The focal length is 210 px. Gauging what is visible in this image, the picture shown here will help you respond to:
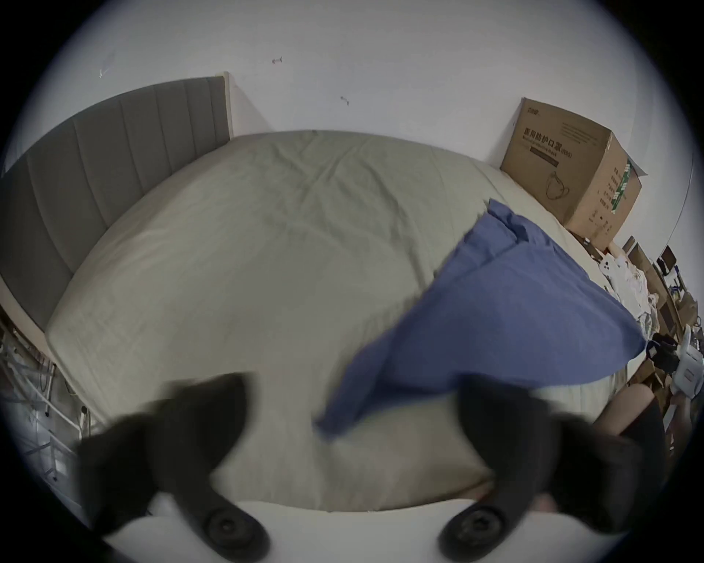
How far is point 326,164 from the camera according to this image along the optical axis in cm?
46.9

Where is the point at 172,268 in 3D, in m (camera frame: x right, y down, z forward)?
(-0.247, -0.019, 0.216)

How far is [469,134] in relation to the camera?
2.660 ft

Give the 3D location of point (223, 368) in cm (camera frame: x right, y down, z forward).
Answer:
(-11.4, 7.6, 15.3)

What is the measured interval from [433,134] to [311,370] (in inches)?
45.79

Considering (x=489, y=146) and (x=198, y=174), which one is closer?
(x=198, y=174)

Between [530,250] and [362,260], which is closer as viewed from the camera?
[362,260]

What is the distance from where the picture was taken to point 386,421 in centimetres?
14.2

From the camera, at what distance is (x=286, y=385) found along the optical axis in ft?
0.50

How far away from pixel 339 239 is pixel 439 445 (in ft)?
0.85

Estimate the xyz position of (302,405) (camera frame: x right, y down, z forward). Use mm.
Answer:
(-40, 98, 144)

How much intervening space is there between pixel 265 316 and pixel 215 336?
5.5cm

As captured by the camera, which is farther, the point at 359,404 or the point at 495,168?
the point at 495,168

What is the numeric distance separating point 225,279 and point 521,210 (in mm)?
759

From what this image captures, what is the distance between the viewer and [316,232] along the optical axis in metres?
0.28

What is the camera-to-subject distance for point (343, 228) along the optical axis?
0.29 meters

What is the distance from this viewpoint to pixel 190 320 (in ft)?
0.58

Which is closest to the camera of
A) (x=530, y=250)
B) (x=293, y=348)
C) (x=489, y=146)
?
(x=293, y=348)

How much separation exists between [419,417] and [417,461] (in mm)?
39

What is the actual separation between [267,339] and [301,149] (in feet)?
2.05

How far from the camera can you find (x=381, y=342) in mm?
181

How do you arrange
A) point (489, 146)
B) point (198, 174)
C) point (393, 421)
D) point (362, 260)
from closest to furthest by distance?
point (393, 421) → point (362, 260) → point (198, 174) → point (489, 146)

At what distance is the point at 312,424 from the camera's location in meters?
0.14
